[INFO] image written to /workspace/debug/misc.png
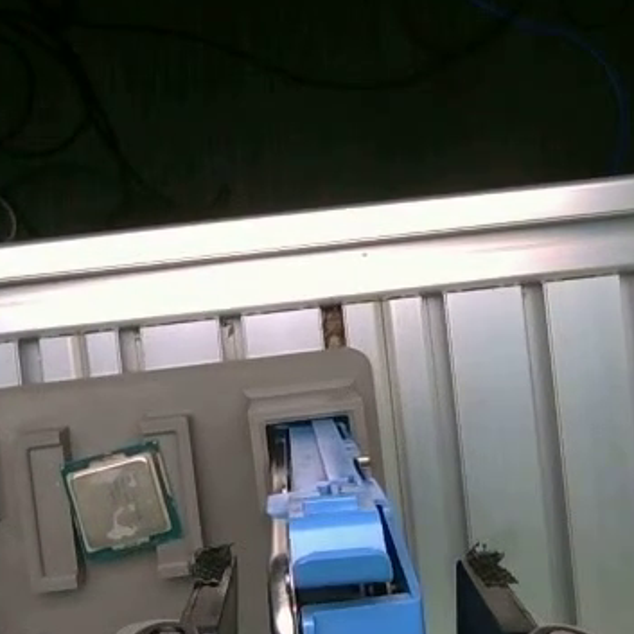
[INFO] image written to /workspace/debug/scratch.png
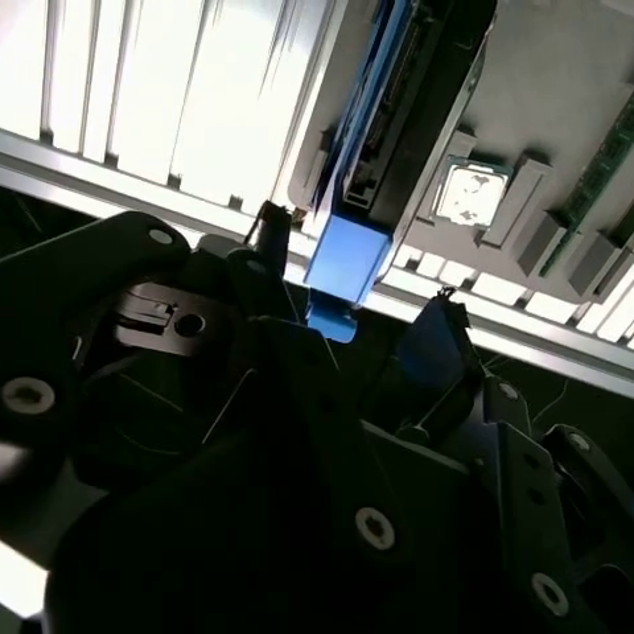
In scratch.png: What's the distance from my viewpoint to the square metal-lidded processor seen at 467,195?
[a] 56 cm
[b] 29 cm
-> [b] 29 cm
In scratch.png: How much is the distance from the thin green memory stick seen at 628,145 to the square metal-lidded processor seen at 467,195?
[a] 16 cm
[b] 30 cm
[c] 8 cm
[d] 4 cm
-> [c] 8 cm
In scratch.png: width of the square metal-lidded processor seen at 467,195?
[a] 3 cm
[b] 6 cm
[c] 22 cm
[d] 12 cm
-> [a] 3 cm
